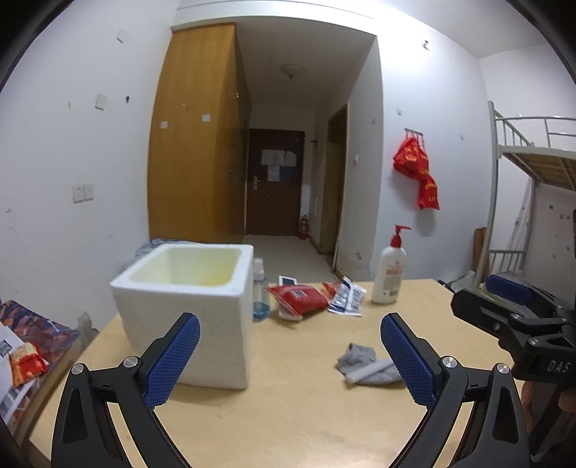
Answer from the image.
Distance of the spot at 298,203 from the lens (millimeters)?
4171 millimeters.

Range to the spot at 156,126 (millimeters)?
1336 millimeters from the camera.

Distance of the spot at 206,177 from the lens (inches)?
Looks like 59.9 inches.

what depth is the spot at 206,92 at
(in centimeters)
About 130.9 centimeters.

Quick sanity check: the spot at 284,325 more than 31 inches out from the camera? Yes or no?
No.

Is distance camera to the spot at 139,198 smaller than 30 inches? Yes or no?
No.

